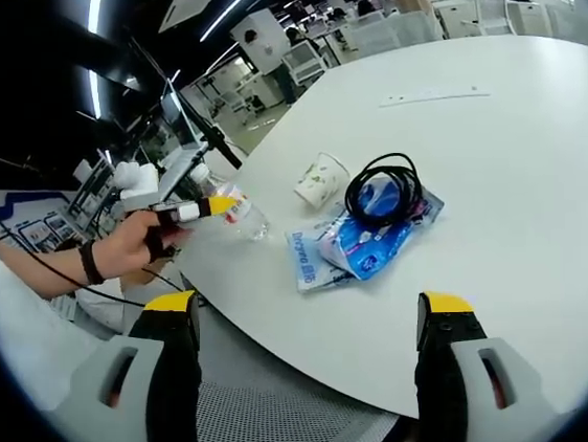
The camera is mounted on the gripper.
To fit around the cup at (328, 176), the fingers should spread 3 in.
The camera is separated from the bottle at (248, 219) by 15 in.
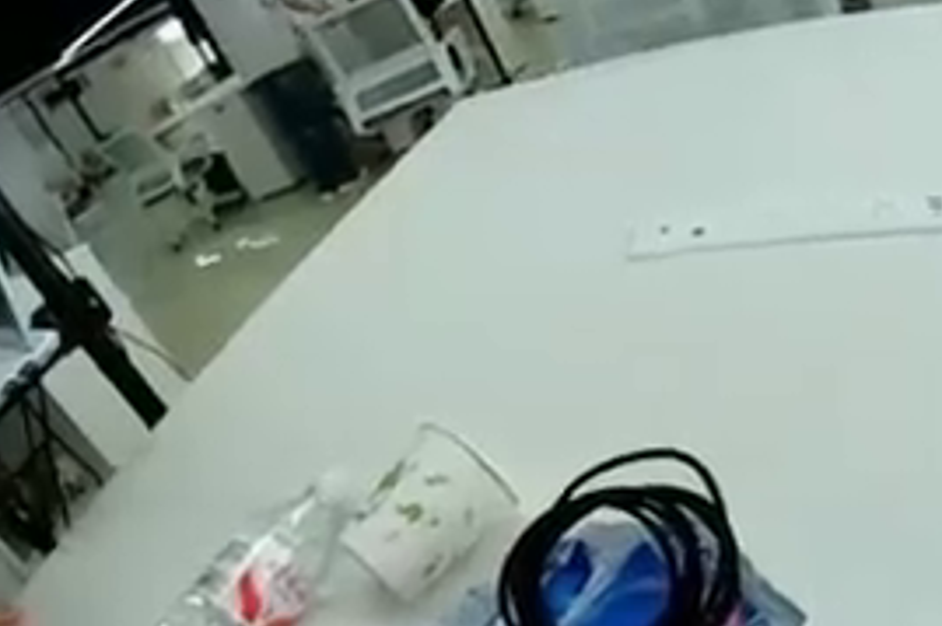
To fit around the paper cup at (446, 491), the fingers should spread 3 in.
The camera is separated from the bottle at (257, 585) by 16 in.
